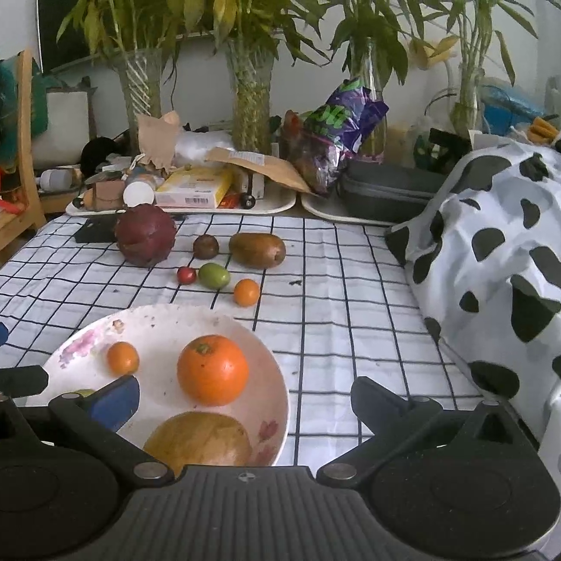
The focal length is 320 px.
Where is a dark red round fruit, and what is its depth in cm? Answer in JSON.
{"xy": [145, 234], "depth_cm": 35.5}
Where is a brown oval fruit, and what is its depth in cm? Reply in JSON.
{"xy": [257, 249], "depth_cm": 36.3}
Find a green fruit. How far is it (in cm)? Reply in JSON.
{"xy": [213, 275], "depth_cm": 34.5}
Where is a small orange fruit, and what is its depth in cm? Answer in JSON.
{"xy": [123, 357], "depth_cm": 24.5}
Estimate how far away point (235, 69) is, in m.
0.473
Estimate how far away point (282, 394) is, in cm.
21.3
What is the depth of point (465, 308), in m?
0.276
